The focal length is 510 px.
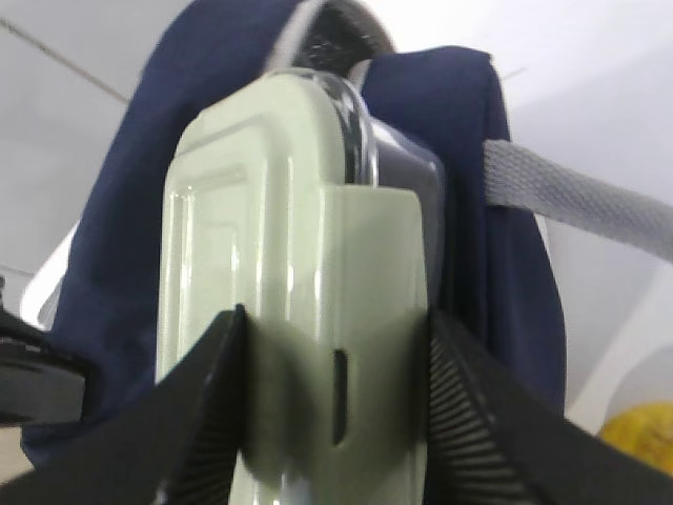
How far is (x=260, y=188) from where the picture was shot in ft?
0.370

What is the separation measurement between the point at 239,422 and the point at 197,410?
0.027 m

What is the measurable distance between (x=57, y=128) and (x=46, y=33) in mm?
152

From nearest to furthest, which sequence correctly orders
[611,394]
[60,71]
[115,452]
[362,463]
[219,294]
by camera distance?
[115,452] < [362,463] < [219,294] < [611,394] < [60,71]

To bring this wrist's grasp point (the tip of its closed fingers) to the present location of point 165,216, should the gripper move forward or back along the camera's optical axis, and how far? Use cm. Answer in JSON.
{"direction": "forward", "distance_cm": 4.6}

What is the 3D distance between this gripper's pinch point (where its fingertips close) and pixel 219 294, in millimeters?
34

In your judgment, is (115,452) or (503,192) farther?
(503,192)

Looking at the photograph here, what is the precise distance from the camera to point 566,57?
36.6cm

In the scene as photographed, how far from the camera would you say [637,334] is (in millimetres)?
293

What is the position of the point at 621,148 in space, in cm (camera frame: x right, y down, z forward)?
(17.9, -5.3, 32.8)

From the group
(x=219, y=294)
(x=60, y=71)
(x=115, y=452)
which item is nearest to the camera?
(x=115, y=452)

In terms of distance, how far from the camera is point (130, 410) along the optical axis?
7.8 centimetres

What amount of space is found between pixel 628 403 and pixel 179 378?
28.0 cm

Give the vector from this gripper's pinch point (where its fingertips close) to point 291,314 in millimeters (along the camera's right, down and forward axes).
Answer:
(-8, -9, -17)

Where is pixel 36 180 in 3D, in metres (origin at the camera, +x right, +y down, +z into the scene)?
(-0.506, -0.089, 0.870)

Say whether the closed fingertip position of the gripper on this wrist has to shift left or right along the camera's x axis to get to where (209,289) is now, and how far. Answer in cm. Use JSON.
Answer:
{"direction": "left", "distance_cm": 3.4}

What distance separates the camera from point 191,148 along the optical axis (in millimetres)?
154

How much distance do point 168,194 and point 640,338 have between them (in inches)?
10.50

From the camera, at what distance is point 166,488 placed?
0.190 feet

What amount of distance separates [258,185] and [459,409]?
0.062 metres

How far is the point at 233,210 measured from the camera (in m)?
0.129

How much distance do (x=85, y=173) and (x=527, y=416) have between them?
984 millimetres

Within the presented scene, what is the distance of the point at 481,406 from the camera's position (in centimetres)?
7.8

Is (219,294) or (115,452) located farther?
(219,294)

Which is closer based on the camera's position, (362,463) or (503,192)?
(362,463)

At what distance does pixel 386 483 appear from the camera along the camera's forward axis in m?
0.102

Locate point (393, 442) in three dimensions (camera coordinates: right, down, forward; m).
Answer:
(0.011, 0.042, 0.103)
